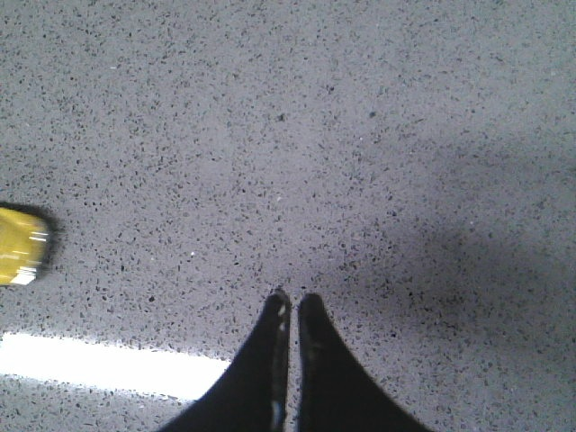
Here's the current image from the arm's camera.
Looking through the camera, the spot at pixel (233, 387) is about 3 in away.
From the lens, the spot at pixel (308, 319) is about 4 in away.
Seen from the camera, the spot at pixel (292, 337) lies at a depth of 4 in.
The distance from the camera to the spot at pixel (471, 276) comes out to 11 in.
The spot at pixel (554, 236) is at a depth of 11 in.
